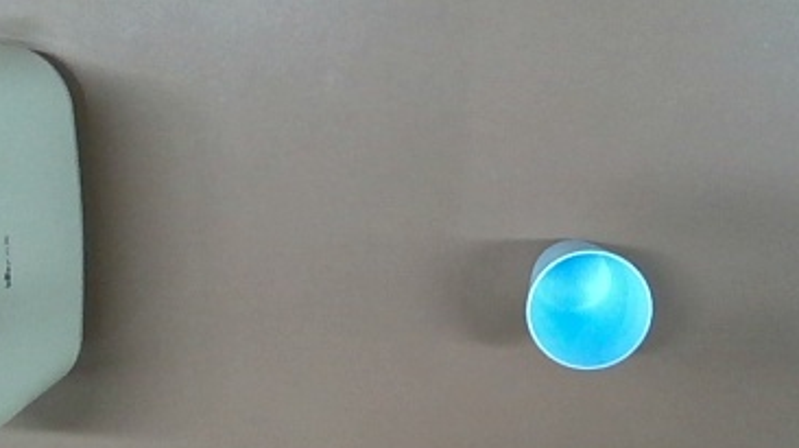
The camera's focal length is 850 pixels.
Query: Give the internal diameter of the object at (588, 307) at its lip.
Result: 3 in.
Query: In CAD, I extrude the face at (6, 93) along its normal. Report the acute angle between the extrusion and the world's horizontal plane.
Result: 1°.
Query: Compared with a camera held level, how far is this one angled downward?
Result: 79°.
